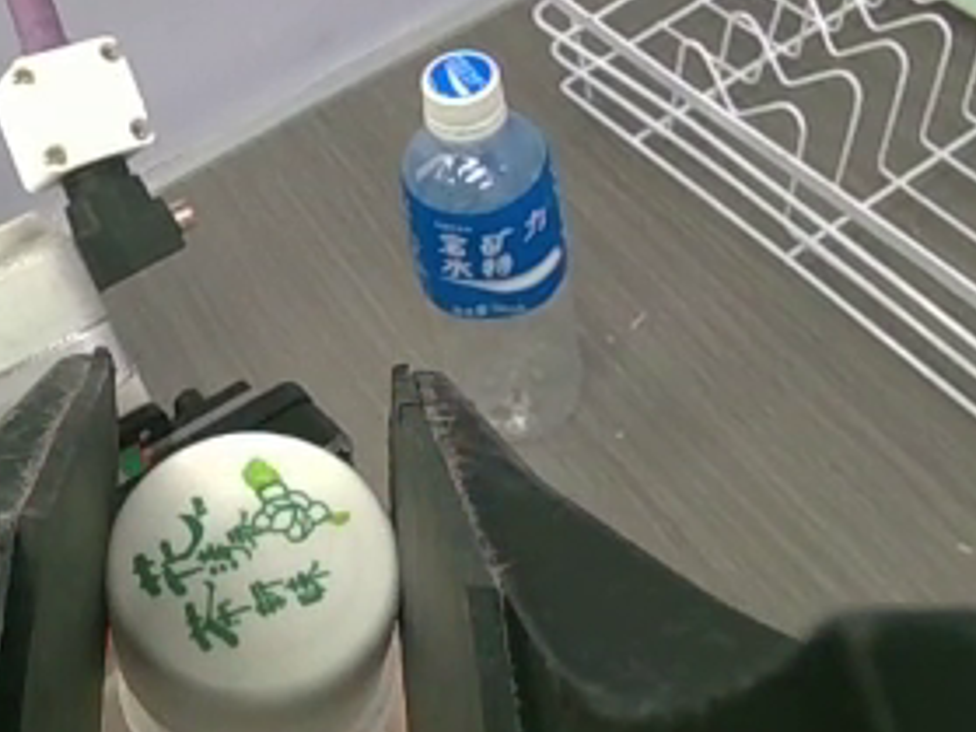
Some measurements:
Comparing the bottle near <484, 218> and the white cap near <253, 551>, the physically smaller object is the white cap.
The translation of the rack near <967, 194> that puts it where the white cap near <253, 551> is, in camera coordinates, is 33.8 cm to the left, 5.0 cm down and 54.2 cm back.
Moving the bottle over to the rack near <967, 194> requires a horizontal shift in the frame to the right.
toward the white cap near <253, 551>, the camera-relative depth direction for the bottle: closer
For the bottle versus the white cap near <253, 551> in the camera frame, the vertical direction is up.
